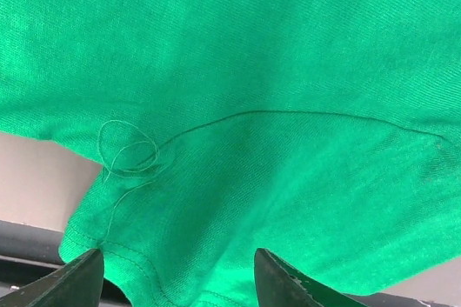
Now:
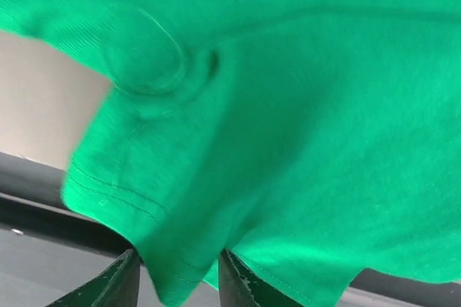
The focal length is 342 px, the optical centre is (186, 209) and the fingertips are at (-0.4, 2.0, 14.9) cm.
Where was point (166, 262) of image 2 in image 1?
[150, 300]
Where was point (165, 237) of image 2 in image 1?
[148, 279]
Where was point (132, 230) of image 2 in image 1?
[120, 276]
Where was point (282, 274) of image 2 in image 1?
[251, 305]
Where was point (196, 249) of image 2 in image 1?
[177, 289]
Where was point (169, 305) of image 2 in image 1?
out of view
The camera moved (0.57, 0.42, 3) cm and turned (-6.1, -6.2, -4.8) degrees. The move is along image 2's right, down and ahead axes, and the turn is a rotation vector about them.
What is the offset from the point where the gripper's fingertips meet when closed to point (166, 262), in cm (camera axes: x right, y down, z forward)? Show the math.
Same point in image 1: (150, 300)
Lens distortion: small
Corrected for the turn = (150, 300) rotated by (6.1, 6.2, 4.8) degrees = (182, 260)
Parallax in x = 182 − 166 = 16 px
Pixels from centre = 182 − 186 = -4 px
Depth = (focal length × move right − pixels from centre × move ahead) ÷ parallax = (342 × 0.57 − (-4) × 3) ÷ 16 = (194.94 − (-12)) ÷ 16 = 206.94 ÷ 16 = 12.9 cm
Right of the camera = (x − centre x) × depth ÷ focal length = (166 − 186) × 12.9 ÷ 342 = -0.8 cm
Down from the camera = (y − centre y) × depth ÷ focal length = (262 − 209) × 12.9 ÷ 342 = 2.0 cm
Offset = (right, down, depth) − fingertips = (-0.8, 2.0, 12.9) − (-0.4, 2.0, 14.9) = (-0.4, 0.0, -2.0) cm
If I closed now, would that point be between the fingertips? maybe
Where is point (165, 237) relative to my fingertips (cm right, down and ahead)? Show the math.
Same point in image 1: (148, 279)
Lens distortion: small
Corrected for the turn = (148, 279) rotated by (6.1, 6.2, 4.8) degrees = (181, 240)
Parallax in x = 181 − 165 = 16 px
Pixels from centre = 181 − 186 = -5 px
Depth = (focal length × move right − pixels from centre × move ahead) ÷ parallax = (342 × 0.57 − (-5) × 3) ÷ 16 = (194.94 − (-15)) ÷ 16 = 209.94 ÷ 16 = 13.1 cm
Right of the camera = (x − centre x) × depth ÷ focal length = (165 − 186) × 13.1 ÷ 342 = -0.8 cm
Down from the camera = (y − centre y) × depth ÷ focal length = (237 − 209) × 13.1 ÷ 342 = 1.1 cm
Offset = (right, down, depth) − fingertips = (-0.8, 1.1, 13.1) − (-0.4, 2.0, 14.9) = (-0.4, -0.9, -1.8) cm
If I closed now, would that point be between the fingertips? no
